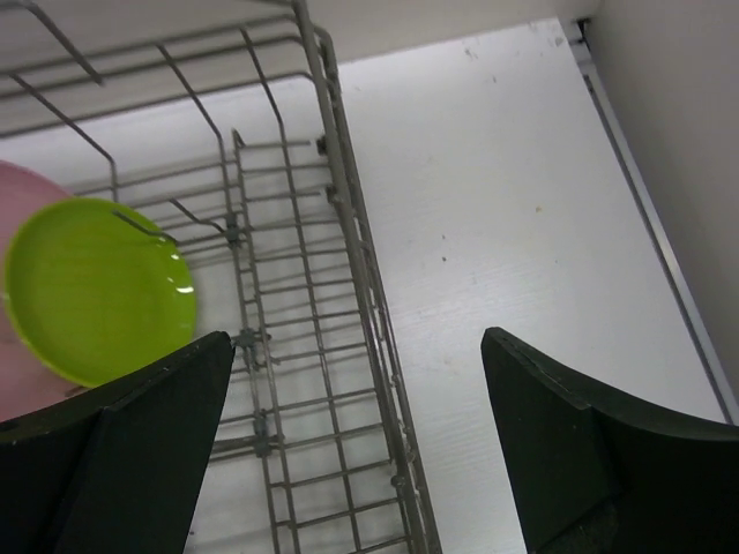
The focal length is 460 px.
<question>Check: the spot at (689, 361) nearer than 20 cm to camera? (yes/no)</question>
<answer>no</answer>
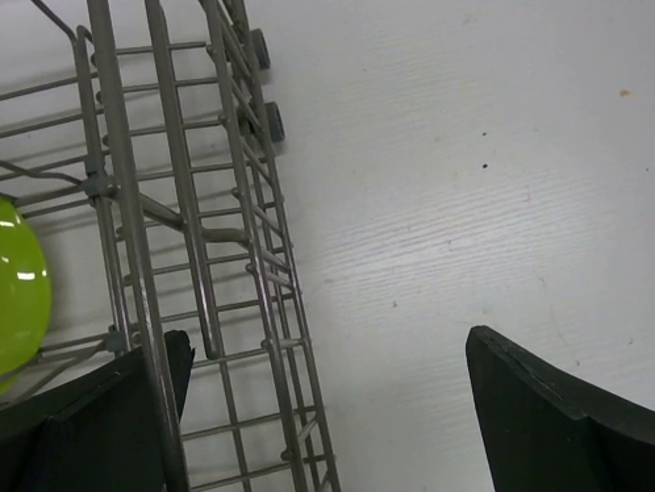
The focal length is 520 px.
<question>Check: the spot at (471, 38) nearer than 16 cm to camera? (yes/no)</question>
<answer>no</answer>
